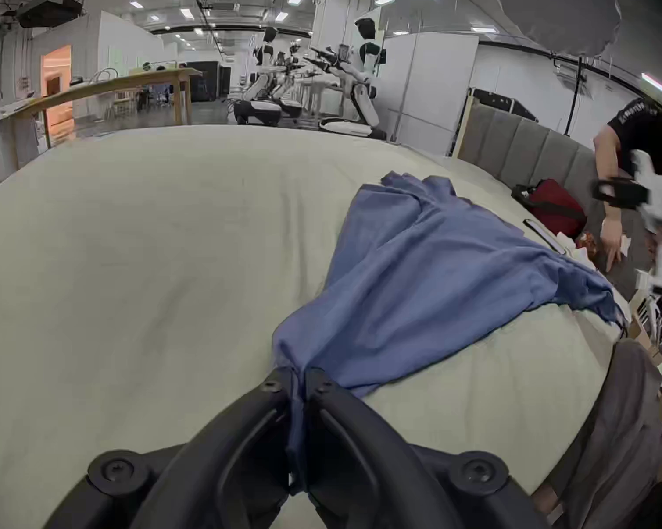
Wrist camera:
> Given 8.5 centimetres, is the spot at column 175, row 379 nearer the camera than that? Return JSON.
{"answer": false}
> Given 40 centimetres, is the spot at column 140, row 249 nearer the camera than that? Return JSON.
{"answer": true}
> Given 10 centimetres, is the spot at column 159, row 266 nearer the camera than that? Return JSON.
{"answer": false}
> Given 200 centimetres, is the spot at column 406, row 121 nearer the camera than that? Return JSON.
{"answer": false}
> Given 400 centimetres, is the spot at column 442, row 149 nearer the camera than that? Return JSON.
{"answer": true}
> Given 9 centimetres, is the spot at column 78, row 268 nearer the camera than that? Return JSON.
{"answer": false}
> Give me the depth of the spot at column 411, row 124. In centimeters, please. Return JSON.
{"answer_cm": 288.1}
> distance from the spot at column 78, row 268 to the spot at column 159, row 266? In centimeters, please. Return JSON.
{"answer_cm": 9.6}
